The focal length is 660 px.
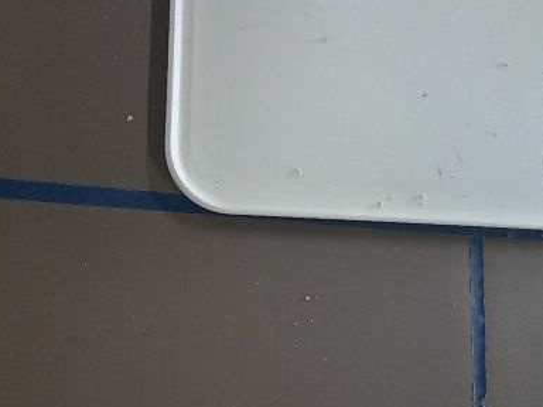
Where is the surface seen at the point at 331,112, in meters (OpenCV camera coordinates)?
(0.035, -0.053, 0.380)

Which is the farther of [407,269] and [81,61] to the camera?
[407,269]

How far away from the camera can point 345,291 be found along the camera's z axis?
368mm

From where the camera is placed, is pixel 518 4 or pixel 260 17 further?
pixel 518 4

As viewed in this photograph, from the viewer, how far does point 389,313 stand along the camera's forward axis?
37.6 cm

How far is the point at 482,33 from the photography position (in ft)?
1.405

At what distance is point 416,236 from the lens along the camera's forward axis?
0.390 m

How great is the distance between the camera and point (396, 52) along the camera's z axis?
402mm

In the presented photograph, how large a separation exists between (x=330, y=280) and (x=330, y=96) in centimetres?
10.6

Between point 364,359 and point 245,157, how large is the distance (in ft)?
0.425

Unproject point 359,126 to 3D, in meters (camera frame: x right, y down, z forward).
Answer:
(0.052, -0.045, 0.386)

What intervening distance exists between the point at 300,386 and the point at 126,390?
0.092 m

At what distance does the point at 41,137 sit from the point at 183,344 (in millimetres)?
124

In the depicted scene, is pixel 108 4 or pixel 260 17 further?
pixel 260 17

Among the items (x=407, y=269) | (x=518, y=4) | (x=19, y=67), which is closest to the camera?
(x=19, y=67)

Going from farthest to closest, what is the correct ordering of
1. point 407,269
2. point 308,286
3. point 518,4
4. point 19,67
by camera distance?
point 518,4 → point 407,269 → point 308,286 → point 19,67

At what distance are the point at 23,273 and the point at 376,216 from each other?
0.625ft

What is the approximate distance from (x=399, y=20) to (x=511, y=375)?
226 mm

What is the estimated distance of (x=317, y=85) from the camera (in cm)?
37.9

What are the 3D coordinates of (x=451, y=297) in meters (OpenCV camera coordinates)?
(0.107, 0.056, 0.392)

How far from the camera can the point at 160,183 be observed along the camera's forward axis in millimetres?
339

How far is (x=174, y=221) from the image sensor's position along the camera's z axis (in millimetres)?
339

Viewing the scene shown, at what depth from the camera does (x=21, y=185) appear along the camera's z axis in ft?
1.033
